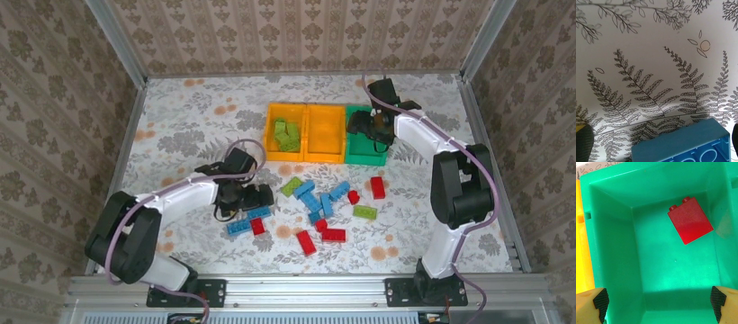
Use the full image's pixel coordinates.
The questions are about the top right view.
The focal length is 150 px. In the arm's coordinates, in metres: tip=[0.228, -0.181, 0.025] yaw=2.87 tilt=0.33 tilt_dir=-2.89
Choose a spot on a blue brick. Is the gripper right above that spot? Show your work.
Blue brick: at (683, 147)
Spot straight below the gripper: (656, 119)
Error right in the picture ≈ 0.013 m
Error up in the picture ≈ -0.012 m
Picture right, in the arm's axes = (cos(yaw), sin(yaw)) = (cos(2.87), sin(2.87)) = (-0.963, 0.268)
Picture up, in the arm's axes = (-sin(yaw), cos(yaw)) = (-0.268, -0.963)
Move = error right * picture right + error up * picture up = 0.013 * (-0.963, 0.268) + (-0.012) * (-0.268, -0.963) = (-0.009, 0.015) m
Goal = tip + move = (0.228, -0.181) + (-0.009, 0.015) = (0.219, -0.166) m
Distance to move = sqrt((-0.009)^2 + 0.015^2) = 0.017 m
Lined up (within 0.02 m)? 0.017 < 0.02, so yes
